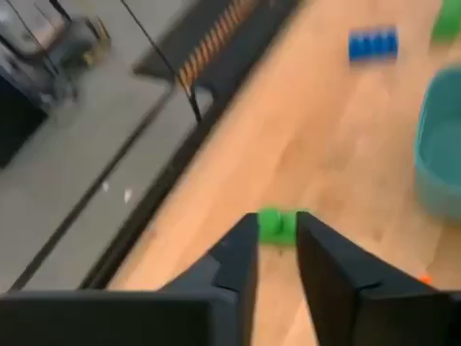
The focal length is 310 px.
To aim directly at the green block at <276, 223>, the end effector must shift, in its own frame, down.
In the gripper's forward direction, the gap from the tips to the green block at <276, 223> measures 17.4 cm.
